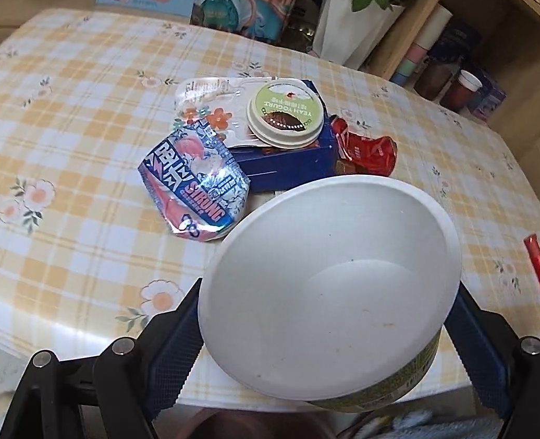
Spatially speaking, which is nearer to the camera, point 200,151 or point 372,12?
point 200,151

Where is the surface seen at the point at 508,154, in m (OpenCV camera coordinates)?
(0.610, -0.161, 0.648)

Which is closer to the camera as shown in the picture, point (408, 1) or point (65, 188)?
point (65, 188)

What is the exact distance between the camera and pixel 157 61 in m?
0.437

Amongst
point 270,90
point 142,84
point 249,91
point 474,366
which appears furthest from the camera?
point 142,84

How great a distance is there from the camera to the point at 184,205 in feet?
0.949

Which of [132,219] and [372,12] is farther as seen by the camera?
[372,12]

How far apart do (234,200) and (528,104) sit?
0.828 meters

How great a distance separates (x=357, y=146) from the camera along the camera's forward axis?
1.321 feet

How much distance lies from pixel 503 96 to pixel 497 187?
1.284 ft

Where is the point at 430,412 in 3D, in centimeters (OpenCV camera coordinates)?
(27.3, 36.4, 45.7)

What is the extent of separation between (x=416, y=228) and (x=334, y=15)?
0.610 m

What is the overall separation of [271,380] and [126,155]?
1.019ft

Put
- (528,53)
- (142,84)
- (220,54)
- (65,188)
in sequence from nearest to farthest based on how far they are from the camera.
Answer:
(65,188) < (142,84) < (220,54) < (528,53)

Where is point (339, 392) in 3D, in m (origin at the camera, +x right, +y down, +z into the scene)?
(0.016, 0.046, 0.075)

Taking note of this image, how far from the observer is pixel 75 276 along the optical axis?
0.243 metres

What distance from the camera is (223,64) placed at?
47.8 centimetres

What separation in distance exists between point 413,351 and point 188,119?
1.153 ft

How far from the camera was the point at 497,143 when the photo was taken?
0.656 metres

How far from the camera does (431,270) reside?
0.091 m

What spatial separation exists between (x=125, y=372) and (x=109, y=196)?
0.864 feet

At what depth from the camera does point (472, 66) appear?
759 millimetres

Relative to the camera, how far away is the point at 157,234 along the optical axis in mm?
290
